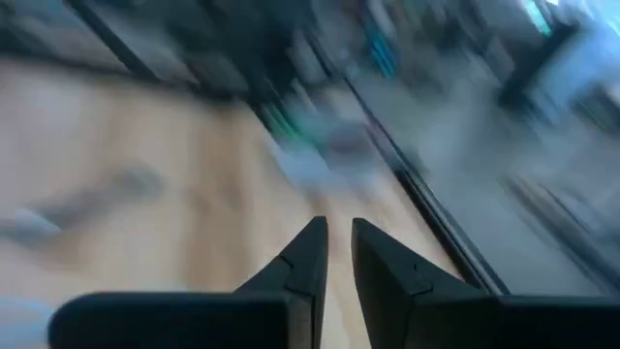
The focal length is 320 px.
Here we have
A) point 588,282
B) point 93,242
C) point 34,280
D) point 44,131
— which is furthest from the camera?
point 588,282

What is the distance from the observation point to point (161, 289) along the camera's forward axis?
12.22 inches

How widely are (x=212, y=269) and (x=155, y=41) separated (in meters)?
0.460

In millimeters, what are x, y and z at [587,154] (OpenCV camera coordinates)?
(2592, -204, 2940)

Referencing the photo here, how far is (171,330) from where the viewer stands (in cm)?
3.7

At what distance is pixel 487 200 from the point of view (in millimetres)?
2717

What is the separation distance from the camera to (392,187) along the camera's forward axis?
2.013 feet

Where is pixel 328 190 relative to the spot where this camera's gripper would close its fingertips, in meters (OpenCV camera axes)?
(0.022, 0.005, 0.424)

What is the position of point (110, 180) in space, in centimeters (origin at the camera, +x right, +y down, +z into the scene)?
(-24.8, 0.5, 39.4)

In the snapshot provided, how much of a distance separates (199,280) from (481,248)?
2.232 metres

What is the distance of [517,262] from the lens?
6.988 feet

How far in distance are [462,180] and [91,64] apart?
2917 millimetres

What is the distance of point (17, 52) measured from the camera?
1.706ft

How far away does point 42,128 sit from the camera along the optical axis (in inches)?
16.63

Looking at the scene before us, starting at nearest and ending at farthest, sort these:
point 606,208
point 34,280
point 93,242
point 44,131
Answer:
point 34,280
point 93,242
point 44,131
point 606,208

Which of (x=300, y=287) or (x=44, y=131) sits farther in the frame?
(x=44, y=131)

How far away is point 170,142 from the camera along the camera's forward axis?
0.492 meters

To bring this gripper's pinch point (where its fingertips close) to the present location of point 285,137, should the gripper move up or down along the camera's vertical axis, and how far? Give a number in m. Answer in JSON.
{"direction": "up", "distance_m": 0.084}

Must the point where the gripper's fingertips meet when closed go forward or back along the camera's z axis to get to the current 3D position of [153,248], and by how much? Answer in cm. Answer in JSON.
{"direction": "forward", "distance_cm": 23.2}

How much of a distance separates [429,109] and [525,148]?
1184mm

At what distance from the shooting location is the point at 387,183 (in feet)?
2.023

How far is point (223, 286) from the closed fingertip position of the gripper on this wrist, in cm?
26.7

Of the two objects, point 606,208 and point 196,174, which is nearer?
point 196,174

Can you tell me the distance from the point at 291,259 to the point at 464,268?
484 millimetres

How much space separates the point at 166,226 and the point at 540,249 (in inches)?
109.35

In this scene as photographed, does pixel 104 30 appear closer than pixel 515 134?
Yes

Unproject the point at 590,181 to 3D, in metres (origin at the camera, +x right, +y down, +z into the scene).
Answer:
(2.573, 0.048, 2.888)
